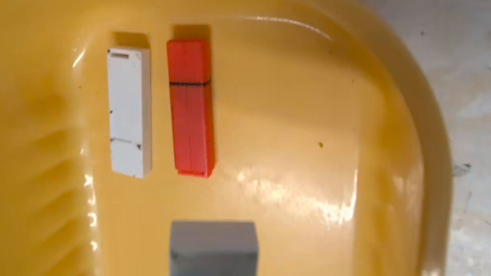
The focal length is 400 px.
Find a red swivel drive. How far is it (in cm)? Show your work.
Location: (189, 59)
Edges: (187, 40), (197, 176)
Size in pixels = sqrt((197 - 187)**2 + (176 - 40)**2) = 136 px
Actual size ~ 5.2 cm
Distance = focal length * actual size / size in pixels = 400 * 5.2 / 136 = 15.3 cm
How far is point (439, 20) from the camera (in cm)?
13.5
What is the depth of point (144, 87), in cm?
17.3
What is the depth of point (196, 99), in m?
0.160
